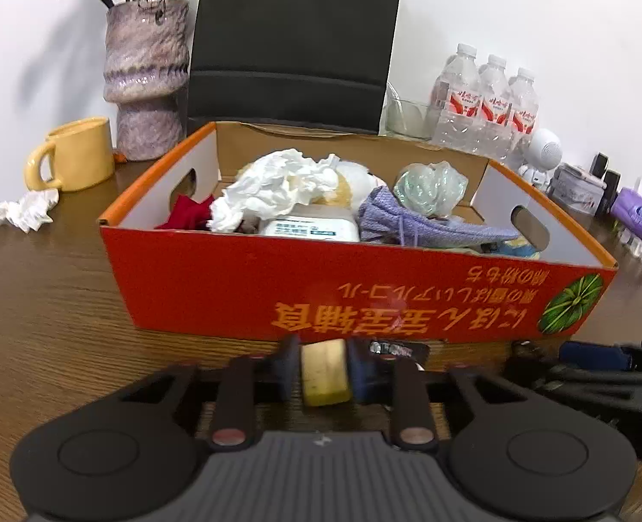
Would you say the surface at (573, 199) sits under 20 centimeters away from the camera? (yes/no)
No
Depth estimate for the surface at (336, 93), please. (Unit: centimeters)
Its depth is about 36.6 centimeters.
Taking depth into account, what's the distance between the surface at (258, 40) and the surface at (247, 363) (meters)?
It's about 0.387 meters.
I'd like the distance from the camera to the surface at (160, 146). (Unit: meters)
0.407 meters.
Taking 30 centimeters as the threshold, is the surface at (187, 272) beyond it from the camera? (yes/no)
No
